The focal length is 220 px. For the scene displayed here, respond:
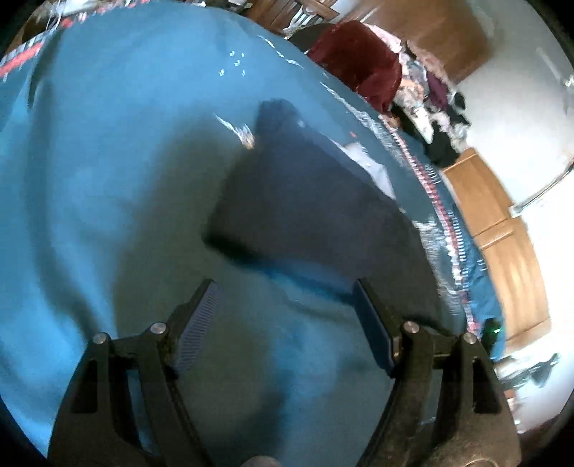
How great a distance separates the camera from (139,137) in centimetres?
14.9

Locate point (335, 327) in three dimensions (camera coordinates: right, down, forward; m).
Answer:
(0.047, 0.087, 0.180)

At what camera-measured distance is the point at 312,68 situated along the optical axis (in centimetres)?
70.3

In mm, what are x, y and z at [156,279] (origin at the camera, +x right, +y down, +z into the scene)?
(-78, 30, 117)

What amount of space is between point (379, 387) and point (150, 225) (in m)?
0.262

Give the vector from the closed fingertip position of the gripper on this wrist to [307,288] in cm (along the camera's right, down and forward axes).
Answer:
(2.1, 1.6, 5.3)

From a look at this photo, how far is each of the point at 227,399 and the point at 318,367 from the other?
0.255ft

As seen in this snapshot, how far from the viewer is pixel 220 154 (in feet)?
0.651

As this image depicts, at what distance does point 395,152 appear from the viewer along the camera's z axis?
78.0cm

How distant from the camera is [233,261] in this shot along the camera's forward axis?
0.516 feet

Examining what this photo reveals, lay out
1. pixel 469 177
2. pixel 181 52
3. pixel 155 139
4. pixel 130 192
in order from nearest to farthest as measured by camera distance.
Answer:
pixel 130 192
pixel 155 139
pixel 181 52
pixel 469 177

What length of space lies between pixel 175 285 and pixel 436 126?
1.859 m

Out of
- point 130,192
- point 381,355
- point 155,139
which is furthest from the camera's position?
point 155,139

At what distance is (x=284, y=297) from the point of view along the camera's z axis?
167 millimetres

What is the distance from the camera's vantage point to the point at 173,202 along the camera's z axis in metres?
0.148

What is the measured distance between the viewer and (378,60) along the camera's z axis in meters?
1.041

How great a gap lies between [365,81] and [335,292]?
1506mm

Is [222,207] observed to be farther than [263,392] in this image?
Yes

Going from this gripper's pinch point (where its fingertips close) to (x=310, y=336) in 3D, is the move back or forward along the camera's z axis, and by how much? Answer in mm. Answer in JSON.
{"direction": "forward", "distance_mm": 31}

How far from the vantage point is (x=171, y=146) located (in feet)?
0.546

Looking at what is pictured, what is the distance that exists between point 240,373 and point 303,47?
161.5cm

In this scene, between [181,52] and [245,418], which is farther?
[181,52]

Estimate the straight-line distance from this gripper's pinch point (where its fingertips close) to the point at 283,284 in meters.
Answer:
0.043

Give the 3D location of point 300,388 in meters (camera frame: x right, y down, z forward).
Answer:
(0.013, 0.119, 0.135)

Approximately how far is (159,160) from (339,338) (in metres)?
0.217

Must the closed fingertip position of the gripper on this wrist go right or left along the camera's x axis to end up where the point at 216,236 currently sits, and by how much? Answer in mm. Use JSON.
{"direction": "left", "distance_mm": 48}
